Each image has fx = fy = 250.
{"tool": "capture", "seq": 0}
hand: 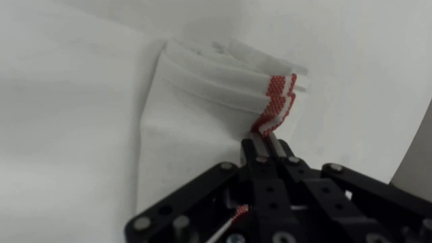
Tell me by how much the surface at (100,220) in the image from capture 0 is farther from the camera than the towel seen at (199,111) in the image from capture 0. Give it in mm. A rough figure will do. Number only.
36
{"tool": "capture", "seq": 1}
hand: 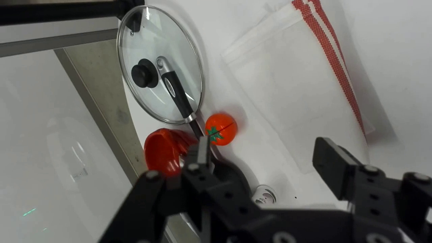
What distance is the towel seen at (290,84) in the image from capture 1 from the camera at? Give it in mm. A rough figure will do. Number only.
345
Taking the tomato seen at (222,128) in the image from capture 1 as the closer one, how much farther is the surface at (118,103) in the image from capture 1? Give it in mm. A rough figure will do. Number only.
1779
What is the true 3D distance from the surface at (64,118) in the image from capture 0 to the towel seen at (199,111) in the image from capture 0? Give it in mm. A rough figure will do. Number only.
86
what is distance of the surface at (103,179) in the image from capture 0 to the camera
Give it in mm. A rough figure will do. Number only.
191
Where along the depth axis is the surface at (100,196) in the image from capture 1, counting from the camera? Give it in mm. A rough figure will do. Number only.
2192
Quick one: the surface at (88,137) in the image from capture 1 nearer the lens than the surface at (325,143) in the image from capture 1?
No
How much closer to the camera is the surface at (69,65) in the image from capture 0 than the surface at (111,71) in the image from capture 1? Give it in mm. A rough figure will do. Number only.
1924
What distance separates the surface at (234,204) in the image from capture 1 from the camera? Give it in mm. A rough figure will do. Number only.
90
